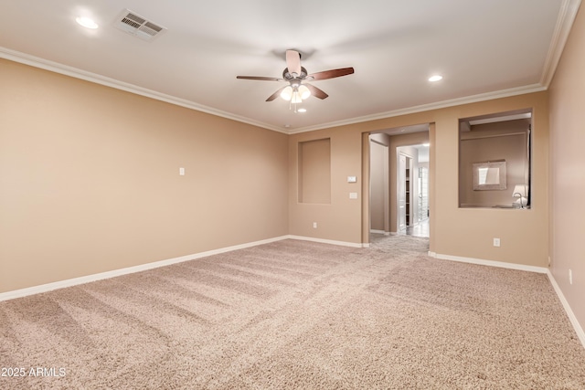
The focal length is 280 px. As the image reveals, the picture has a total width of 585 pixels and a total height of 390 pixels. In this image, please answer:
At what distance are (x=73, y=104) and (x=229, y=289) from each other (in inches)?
117

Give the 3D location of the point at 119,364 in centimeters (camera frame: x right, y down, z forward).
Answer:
(-113, 111, 180)

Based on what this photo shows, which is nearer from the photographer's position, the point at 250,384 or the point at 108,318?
the point at 250,384

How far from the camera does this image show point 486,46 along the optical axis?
2.82 m

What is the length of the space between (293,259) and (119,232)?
2.58 metres

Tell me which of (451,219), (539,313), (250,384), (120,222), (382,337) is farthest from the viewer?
(451,219)

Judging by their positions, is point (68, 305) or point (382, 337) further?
point (68, 305)

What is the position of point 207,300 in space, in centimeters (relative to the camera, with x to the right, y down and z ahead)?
(-88, 110, 285)

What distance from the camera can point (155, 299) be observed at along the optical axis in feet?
9.54

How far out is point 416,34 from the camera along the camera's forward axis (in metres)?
2.62

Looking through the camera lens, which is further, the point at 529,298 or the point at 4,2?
the point at 529,298

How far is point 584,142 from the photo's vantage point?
6.64 feet

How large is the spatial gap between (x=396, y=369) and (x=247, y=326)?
1184 millimetres

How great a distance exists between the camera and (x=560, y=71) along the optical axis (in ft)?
9.47

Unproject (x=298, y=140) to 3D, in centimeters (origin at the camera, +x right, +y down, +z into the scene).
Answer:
(14, -131, 659)

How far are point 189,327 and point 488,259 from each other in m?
4.32

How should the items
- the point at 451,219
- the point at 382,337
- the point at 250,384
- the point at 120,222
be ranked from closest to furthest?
the point at 250,384 → the point at 382,337 → the point at 120,222 → the point at 451,219

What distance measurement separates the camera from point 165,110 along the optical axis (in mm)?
4320

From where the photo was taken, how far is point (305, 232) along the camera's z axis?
6410 mm

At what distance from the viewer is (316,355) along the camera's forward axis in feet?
6.22

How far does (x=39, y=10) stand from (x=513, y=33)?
4173 mm

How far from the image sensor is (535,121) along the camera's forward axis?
386 centimetres

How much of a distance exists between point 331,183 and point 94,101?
4.33m
